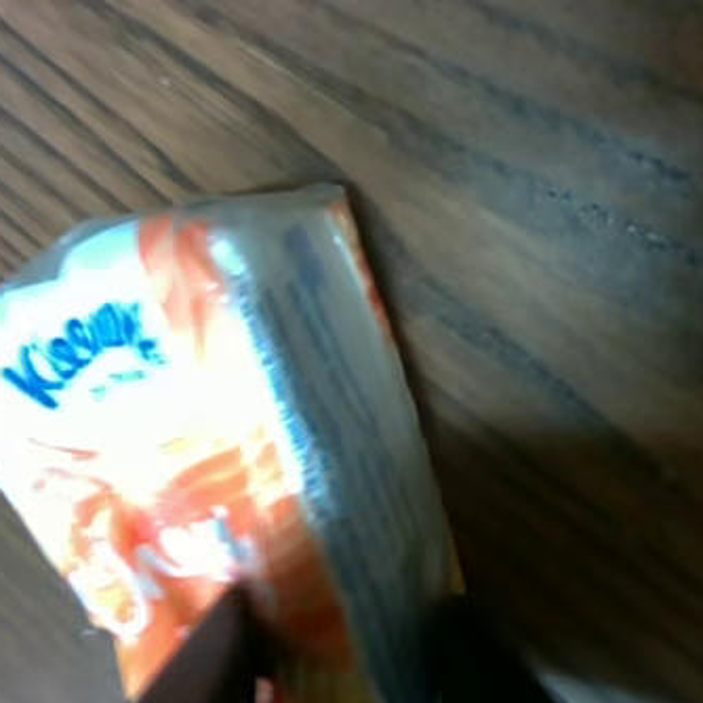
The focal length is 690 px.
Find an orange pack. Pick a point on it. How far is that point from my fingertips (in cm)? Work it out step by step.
Where the fingertips would meet: at (367, 627), depth ≈ 9.5 cm
Orange pack: at (167, 386), depth ≈ 7.4 cm
Forward = object depth - fingertip depth = 7.4 - 9.5 = -2.1 cm
Right of the fingertips ≈ -2.2 cm
Down from the fingertips ≈ -3.4 cm
Distance = √(forward² + right² + down²) = √((-2.1)² + (-2.2)² + (-3.4)²) = 4.6 cm
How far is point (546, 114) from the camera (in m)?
0.074
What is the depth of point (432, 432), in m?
0.092
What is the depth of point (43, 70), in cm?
10.3
